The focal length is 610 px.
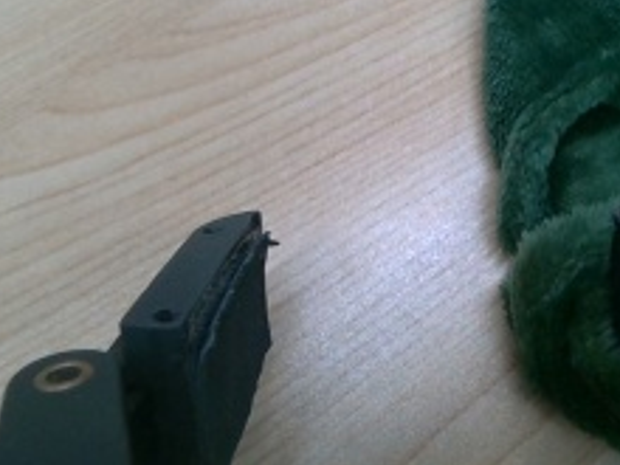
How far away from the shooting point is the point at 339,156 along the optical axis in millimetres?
128

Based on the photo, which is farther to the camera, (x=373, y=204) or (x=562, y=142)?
(x=373, y=204)

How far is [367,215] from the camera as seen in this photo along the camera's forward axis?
12.4cm

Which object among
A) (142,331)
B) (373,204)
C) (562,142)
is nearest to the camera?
(142,331)

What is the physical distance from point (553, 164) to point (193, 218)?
70 millimetres

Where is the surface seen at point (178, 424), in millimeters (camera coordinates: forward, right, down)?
(71, -15, 22)

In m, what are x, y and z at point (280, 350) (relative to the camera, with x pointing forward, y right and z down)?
(0.116, -0.005, 0.022)

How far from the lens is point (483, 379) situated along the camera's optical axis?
0.366 ft

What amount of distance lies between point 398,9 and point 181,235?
72 millimetres

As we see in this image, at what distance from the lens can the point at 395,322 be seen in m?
0.116

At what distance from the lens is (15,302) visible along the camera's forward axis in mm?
122

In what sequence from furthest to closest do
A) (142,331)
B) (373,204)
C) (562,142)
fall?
(373,204)
(562,142)
(142,331)

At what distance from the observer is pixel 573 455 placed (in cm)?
10.6

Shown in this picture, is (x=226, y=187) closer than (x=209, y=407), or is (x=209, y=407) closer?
(x=209, y=407)

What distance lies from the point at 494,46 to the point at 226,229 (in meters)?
0.074

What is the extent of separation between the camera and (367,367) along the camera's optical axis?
4.47 inches

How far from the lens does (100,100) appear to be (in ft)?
0.446

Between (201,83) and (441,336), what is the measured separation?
75 mm

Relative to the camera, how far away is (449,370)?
0.112 meters

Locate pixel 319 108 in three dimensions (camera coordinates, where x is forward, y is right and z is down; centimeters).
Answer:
(13.3, 0.2, -2.7)

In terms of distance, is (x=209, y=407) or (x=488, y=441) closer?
(x=209, y=407)

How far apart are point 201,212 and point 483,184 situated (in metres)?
0.058

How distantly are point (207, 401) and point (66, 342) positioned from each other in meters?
0.056
